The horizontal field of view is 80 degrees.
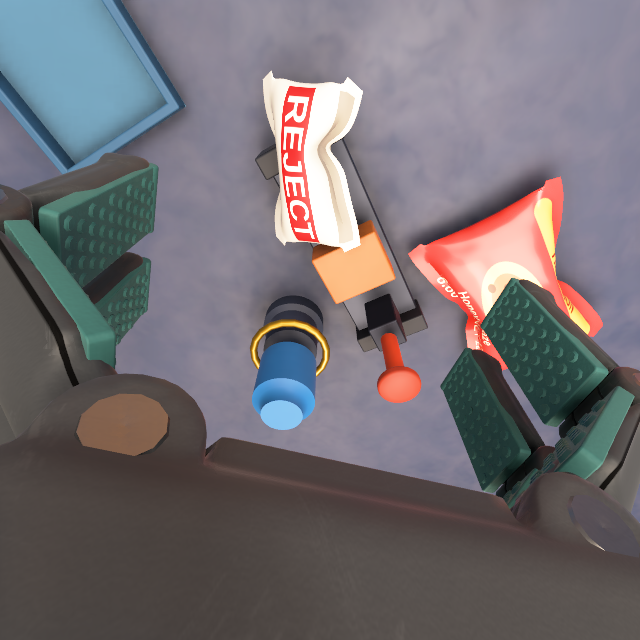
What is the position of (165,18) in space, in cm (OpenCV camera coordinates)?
(-12.0, -23.5, 29.7)

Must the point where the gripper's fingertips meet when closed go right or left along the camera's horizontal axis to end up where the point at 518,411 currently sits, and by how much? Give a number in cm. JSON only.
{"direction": "right", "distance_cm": 5.9}

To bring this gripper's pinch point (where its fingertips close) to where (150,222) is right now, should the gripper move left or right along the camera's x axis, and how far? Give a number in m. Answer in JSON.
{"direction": "left", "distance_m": 0.051}

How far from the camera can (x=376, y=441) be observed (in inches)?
22.16

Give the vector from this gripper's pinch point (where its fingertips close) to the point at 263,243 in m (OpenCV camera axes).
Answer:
(-0.060, -0.071, 0.268)

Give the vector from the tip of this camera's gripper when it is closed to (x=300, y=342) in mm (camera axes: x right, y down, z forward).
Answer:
(-21, 32, 260)

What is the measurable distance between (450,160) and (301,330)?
0.698ft

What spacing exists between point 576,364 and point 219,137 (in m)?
0.341

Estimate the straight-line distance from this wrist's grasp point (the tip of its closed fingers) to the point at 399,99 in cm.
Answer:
27.3

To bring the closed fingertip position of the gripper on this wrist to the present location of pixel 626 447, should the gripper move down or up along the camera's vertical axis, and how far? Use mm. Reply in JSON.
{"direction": "down", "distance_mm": 30}

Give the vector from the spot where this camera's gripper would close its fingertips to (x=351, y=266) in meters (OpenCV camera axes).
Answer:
(0.027, -0.038, 0.204)

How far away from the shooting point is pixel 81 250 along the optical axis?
7.9 centimetres

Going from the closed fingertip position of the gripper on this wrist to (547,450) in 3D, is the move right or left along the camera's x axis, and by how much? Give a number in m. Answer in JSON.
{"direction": "right", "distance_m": 0.061}

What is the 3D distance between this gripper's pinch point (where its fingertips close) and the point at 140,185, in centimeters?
6.2

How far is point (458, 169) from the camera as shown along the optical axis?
354 mm

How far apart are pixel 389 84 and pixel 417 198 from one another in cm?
10.1

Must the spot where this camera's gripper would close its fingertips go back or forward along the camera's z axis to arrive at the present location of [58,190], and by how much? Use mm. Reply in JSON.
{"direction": "back", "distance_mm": 54}

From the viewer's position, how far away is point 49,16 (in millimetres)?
296

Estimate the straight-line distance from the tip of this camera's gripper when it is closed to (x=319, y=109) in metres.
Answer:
0.192

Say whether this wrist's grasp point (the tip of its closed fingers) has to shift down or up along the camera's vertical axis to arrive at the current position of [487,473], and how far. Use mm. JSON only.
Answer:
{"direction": "down", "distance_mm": 54}
